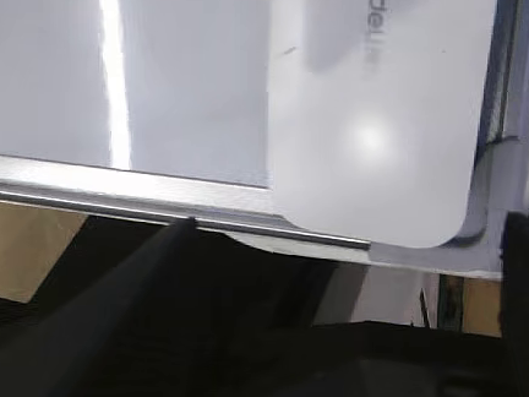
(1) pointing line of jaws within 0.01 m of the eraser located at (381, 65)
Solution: no
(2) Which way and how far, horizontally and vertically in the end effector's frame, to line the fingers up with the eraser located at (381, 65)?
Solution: right: 0.010 m, up: 0.021 m
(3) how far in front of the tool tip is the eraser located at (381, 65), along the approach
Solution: 0.057 m
